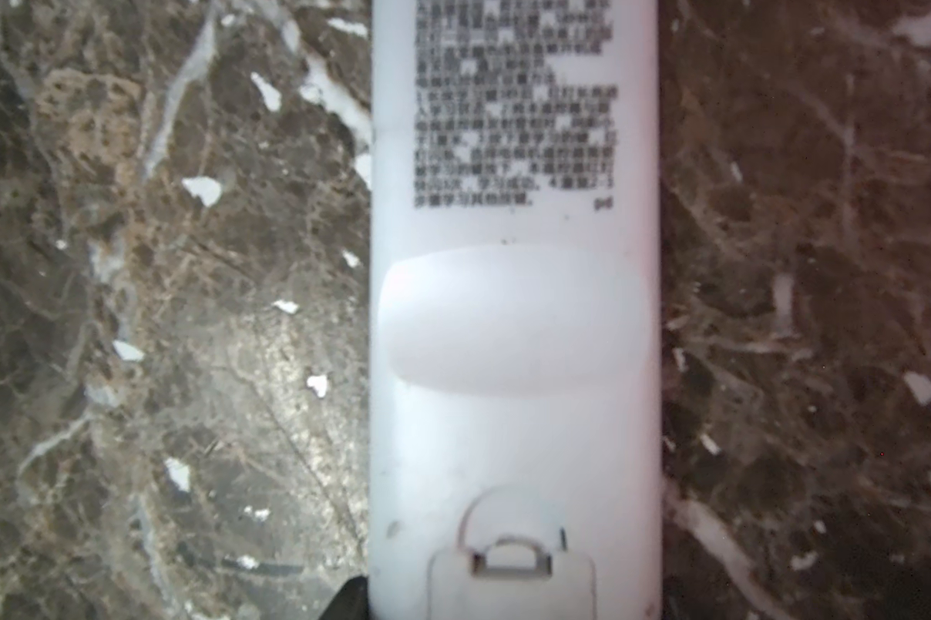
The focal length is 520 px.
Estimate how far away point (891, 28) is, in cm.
9.9
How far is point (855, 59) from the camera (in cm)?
9.9
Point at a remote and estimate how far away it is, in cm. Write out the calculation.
Pixel: (518, 485)
Edge pixels: (371, 307), (658, 308)
Size in the image = √((658 - 371)² + (308 - 307)²) = 287 px
Actual size ≈ 4.6 cm
Distance = focal length × actual size / size in the image = 520 × 4.6 / 287 = 8.3 cm
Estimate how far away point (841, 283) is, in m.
0.098
